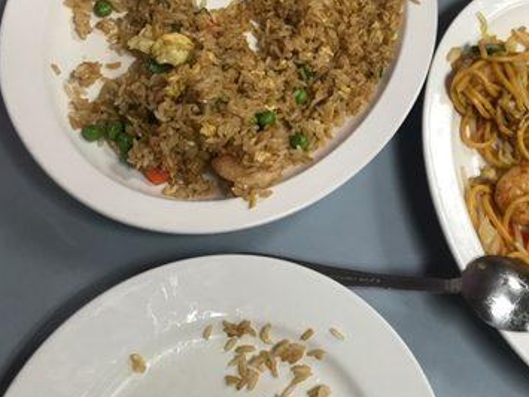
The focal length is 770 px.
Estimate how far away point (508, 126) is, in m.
0.523
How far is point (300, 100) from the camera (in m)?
0.494
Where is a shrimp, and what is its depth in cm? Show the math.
Location: (243, 173)
Edges: (212, 164), (274, 181)
Span in the image = sqrt((274 - 212)**2 + (181 - 164)**2) = 64 px
Real span ~ 3.7 cm
Depth = focal length * real span / span in the image = 770 * 3.7 / 64 = 44.5 cm
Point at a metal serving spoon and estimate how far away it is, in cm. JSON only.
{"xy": [480, 291], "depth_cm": 45.5}
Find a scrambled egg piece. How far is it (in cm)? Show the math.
Location: (163, 47)
Edges: (130, 39), (191, 51)
Span in the image = sqrt((191 - 130)**2 + (51 - 39)**2) = 62 px
Real span ~ 3.8 cm
Depth = focal length * real span / span in the image = 770 * 3.8 / 62 = 47.2 cm
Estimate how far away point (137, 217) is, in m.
0.429
